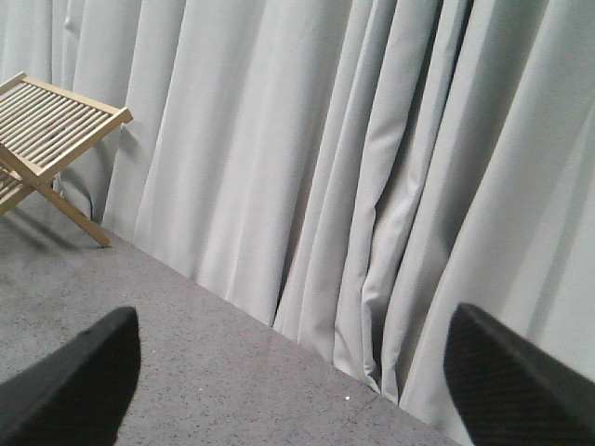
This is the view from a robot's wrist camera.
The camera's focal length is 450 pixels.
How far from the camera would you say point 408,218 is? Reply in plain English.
About 58.4 cm.
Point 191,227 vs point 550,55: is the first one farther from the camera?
Yes
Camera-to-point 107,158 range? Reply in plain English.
97.4 cm, roughly.
